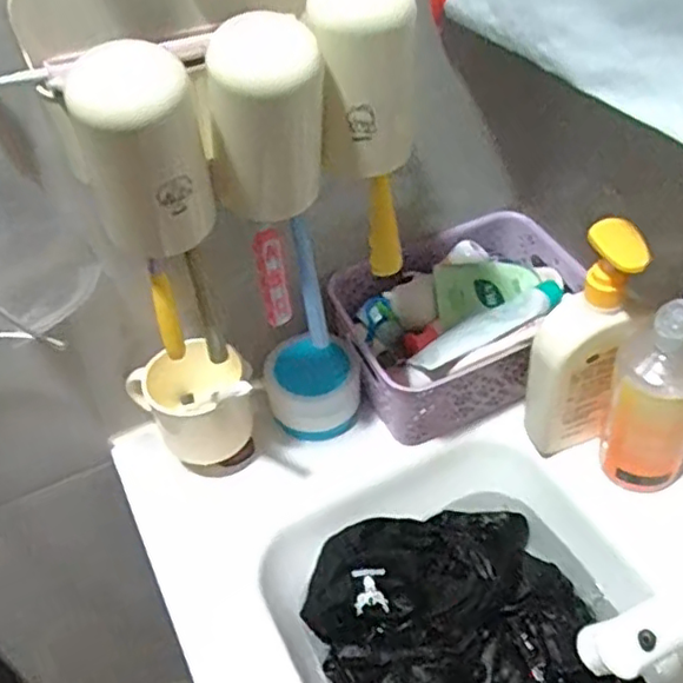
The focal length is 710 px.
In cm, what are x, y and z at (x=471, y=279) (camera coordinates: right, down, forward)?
(12.6, -6.0, 68.7)

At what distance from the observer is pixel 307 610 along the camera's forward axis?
612 millimetres

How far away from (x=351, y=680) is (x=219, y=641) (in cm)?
30.5

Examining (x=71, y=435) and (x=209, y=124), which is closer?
(x=209, y=124)

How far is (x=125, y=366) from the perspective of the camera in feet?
2.056

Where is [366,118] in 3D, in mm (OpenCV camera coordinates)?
(15, -132, 421)

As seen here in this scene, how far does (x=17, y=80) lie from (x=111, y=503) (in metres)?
0.465

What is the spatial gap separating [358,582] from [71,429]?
0.981ft

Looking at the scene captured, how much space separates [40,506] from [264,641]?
0.316 metres

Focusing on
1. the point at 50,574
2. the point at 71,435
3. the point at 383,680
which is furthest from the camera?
the point at 50,574

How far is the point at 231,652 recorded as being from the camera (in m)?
0.849

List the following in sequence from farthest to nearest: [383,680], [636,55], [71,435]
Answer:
1. [71,435]
2. [383,680]
3. [636,55]

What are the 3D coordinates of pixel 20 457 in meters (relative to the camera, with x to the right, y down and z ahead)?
(-0.298, 0.108, 0.662)

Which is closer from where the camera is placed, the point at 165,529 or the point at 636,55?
the point at 636,55

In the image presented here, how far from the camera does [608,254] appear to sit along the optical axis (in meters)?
0.514

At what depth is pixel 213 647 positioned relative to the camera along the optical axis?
843mm

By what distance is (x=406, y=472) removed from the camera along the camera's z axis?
26.71 inches

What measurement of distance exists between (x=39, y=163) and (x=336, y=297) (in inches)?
12.16

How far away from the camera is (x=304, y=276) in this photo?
51.9 cm

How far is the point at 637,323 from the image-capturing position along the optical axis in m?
0.560

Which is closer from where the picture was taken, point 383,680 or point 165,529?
point 383,680

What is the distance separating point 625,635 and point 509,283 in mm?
369

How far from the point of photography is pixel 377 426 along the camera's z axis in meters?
0.698
